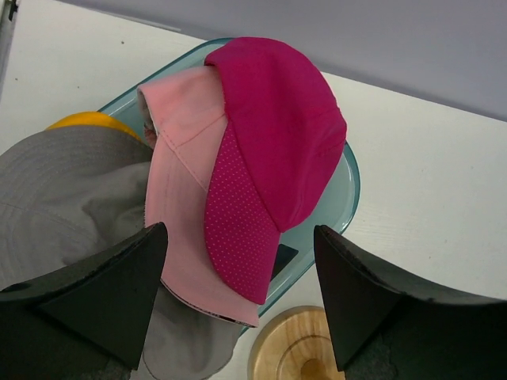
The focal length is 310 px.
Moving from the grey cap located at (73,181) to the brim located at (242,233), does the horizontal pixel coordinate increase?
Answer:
yes
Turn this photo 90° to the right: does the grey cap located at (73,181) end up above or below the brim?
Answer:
above
